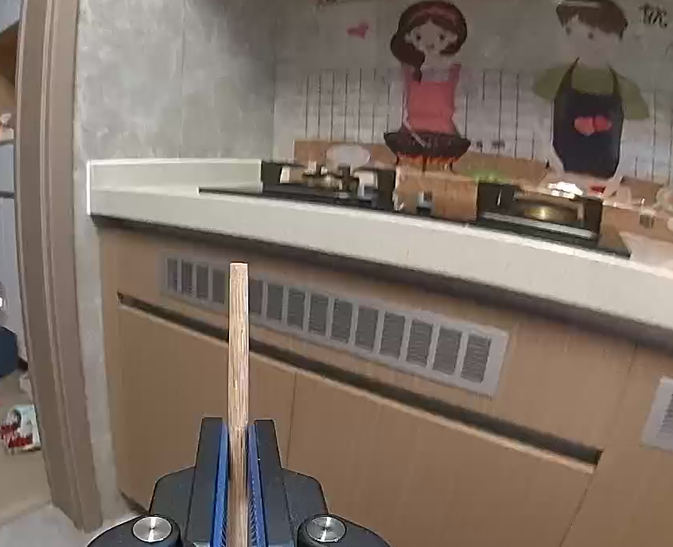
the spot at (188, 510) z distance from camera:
8.2 centimetres
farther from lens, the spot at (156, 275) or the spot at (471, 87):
The spot at (471, 87)
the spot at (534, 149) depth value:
100.7 centimetres
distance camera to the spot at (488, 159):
106.8 centimetres
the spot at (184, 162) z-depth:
107.9 centimetres
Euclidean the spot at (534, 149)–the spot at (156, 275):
83.6 centimetres
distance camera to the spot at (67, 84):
78.3 centimetres
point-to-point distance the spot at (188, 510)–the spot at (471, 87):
114.0 centimetres
